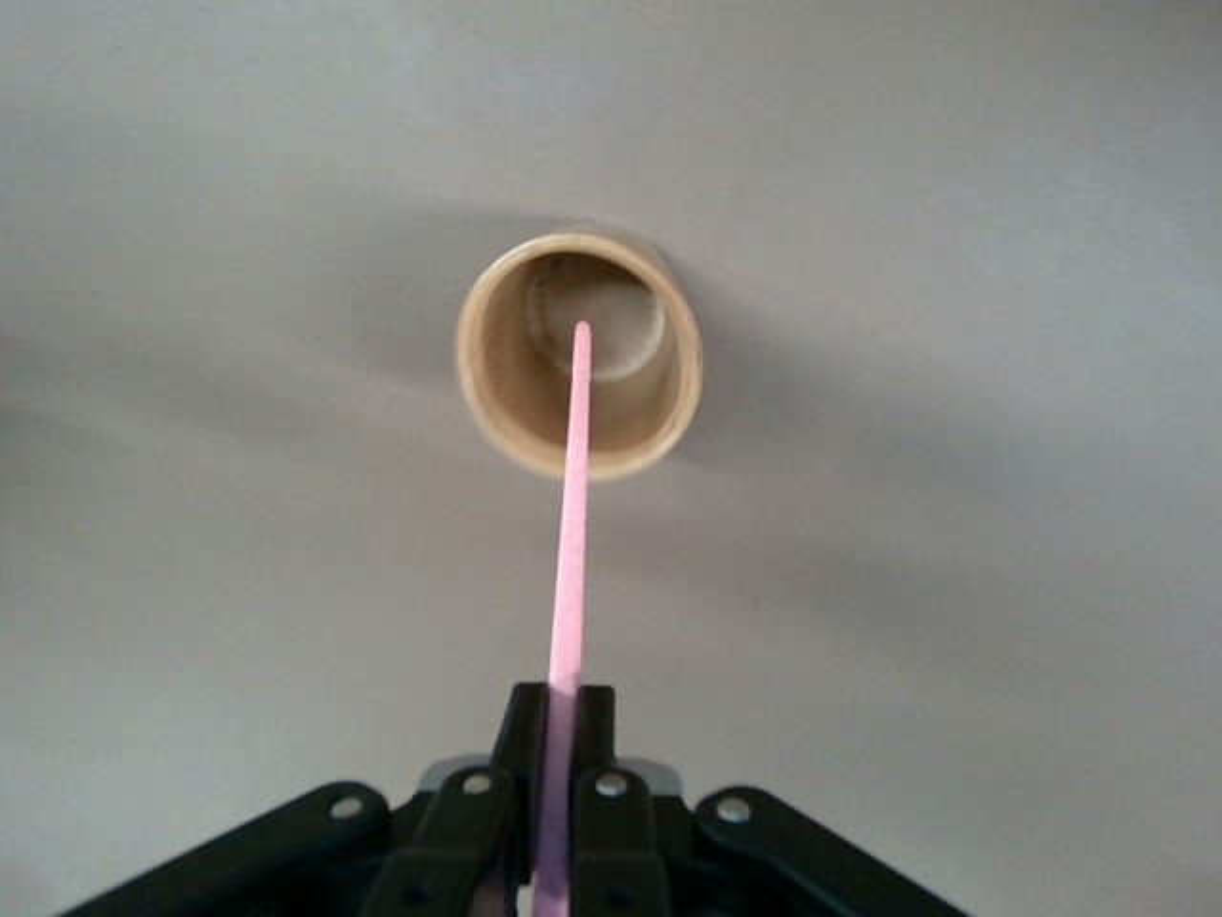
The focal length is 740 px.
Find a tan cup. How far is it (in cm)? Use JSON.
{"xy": [596, 276], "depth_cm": 33.7}
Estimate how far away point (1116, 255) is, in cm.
34.5
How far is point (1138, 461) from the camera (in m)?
0.381
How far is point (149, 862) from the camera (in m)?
0.489
